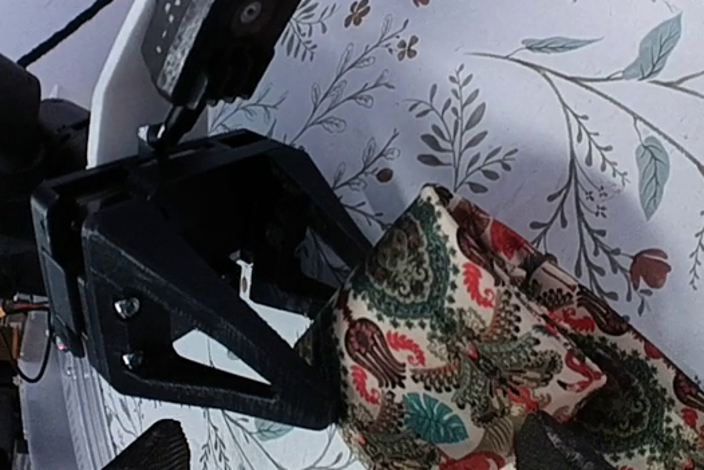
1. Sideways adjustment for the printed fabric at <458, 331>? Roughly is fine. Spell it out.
Right twenty-three millimetres.
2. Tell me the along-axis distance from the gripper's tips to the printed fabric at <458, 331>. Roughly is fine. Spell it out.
Thirteen millimetres.
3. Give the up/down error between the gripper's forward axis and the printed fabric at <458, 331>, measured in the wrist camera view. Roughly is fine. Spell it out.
Up twenty-two millimetres.
